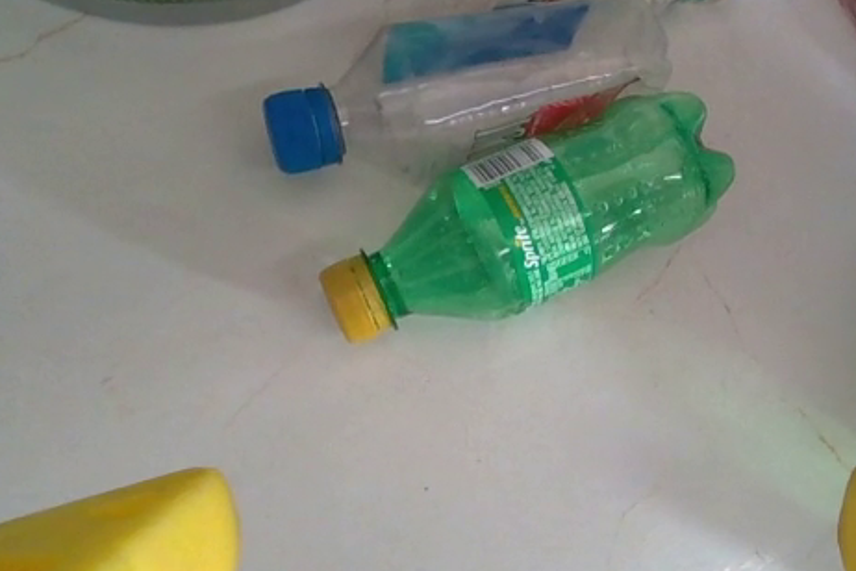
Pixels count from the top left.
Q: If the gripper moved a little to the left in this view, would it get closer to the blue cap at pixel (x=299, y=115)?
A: Yes
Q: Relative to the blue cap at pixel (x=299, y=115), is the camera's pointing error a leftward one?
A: No
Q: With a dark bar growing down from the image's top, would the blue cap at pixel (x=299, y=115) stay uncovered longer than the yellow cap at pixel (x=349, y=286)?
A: No
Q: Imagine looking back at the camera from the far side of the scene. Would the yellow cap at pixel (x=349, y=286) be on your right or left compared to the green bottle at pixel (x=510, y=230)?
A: Right
